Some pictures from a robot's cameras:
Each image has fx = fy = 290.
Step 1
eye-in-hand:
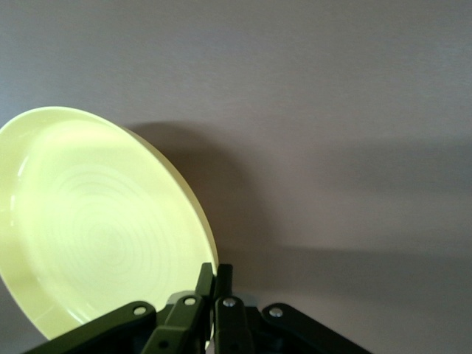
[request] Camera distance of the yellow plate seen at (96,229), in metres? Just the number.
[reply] 0.201
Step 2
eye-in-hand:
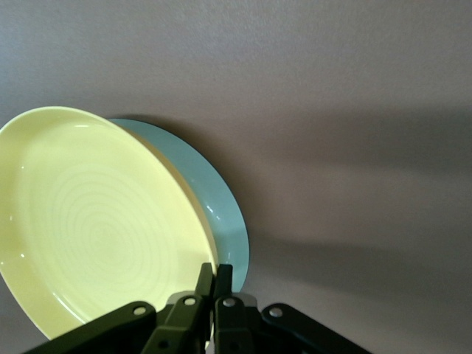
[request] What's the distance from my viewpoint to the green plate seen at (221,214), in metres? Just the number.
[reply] 0.181
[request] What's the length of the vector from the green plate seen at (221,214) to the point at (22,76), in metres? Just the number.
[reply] 0.180
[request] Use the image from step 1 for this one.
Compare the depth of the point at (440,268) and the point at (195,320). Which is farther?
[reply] point at (440,268)
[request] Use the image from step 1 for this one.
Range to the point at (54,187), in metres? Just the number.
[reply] 0.199
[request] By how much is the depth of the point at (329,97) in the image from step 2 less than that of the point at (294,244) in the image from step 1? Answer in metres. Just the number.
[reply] 0.044
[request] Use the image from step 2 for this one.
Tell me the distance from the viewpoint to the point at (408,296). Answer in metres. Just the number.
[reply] 0.178
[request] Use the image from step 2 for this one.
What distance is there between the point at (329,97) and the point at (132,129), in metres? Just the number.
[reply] 0.122
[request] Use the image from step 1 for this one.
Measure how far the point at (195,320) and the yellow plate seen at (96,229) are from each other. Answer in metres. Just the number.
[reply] 0.128
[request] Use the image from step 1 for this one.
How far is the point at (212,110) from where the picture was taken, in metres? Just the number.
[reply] 0.194
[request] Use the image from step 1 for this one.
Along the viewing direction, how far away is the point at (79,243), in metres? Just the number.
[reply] 0.208
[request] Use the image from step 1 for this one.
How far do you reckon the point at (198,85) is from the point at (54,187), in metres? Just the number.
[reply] 0.125
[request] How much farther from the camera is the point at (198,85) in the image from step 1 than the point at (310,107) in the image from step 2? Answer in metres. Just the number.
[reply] 0.035
